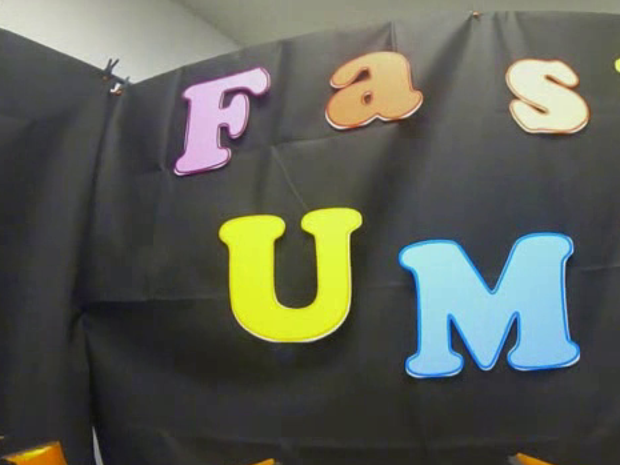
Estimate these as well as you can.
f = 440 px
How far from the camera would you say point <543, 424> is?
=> 0.650 m
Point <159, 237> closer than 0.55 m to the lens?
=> nope
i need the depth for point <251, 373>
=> 0.880 m
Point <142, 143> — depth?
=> 1.102 m
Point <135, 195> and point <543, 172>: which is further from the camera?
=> point <135, 195>
